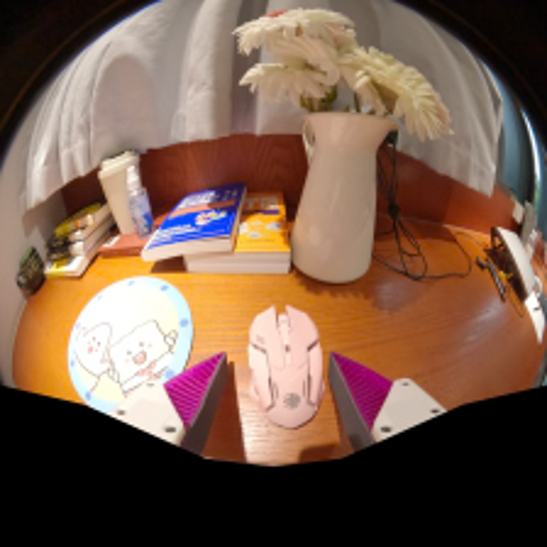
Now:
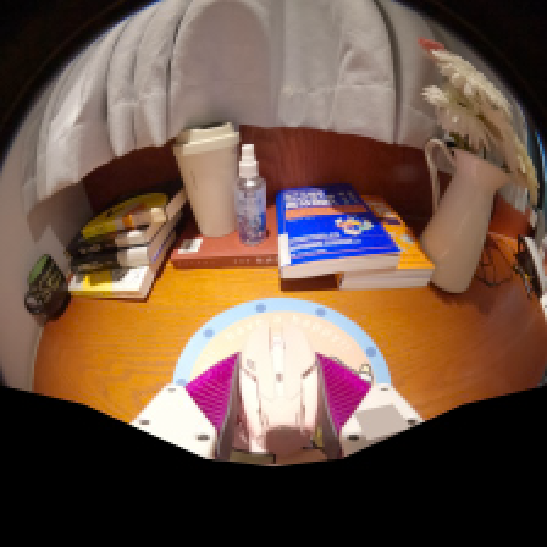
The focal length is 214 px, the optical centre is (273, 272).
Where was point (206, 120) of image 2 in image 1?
[117, 151]
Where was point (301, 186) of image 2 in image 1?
[201, 190]
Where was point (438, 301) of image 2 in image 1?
[298, 288]
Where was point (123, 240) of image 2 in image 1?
[73, 237]
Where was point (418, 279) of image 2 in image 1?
[273, 264]
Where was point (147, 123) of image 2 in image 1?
[77, 162]
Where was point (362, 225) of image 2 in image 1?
[216, 216]
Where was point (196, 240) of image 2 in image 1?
[116, 237]
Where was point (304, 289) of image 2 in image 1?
[166, 270]
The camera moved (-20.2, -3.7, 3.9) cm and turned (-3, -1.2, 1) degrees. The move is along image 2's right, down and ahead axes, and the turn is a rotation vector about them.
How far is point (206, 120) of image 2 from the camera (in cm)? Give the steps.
In image 1: (117, 151)
Lens distortion: too large to triangulate
Estimated depth ≈ 21.5 cm
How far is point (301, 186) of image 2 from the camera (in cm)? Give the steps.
In image 1: (201, 190)
Lens distortion: too large to triangulate
Estimated depth ≈ 37.8 cm
